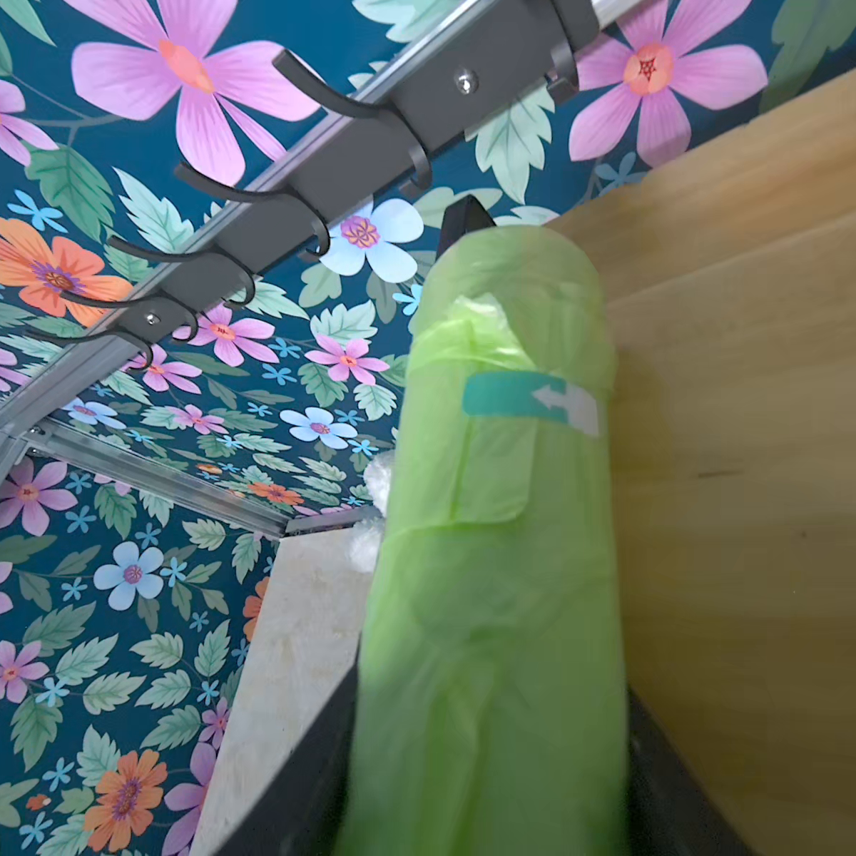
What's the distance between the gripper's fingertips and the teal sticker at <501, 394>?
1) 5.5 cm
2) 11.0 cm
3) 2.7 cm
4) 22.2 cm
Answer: 1
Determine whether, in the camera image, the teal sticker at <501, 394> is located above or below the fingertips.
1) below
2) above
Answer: 2
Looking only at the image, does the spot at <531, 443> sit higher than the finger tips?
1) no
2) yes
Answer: 2
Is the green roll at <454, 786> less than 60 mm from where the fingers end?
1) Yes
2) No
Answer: 1
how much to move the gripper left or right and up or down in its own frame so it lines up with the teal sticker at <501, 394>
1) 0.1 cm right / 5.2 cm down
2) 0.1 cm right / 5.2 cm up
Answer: 2
